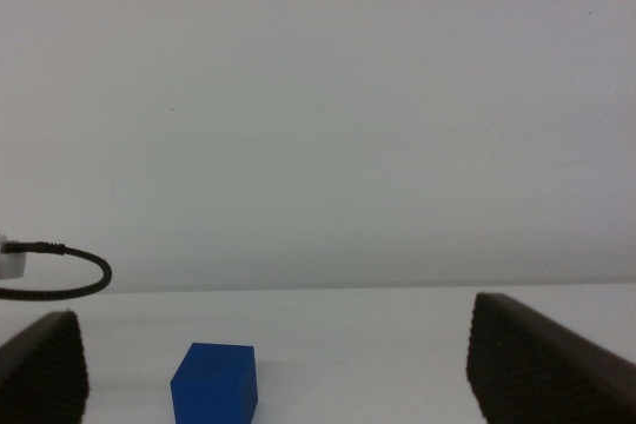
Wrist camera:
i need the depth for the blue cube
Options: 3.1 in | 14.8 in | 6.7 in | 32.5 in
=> 14.8 in
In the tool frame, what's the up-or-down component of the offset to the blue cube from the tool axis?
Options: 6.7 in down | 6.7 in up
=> 6.7 in down
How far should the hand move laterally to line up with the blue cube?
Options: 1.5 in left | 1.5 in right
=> 1.5 in left
